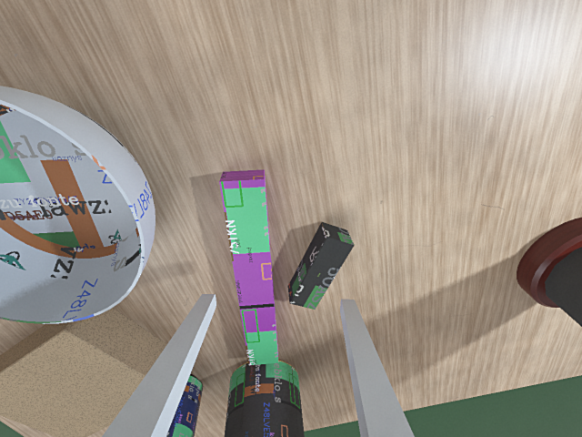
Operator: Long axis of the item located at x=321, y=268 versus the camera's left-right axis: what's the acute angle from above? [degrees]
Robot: 68
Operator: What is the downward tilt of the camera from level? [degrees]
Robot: 60
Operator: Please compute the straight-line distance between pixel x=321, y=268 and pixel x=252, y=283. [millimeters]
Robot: 56
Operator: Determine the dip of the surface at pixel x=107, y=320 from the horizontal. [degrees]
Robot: 90
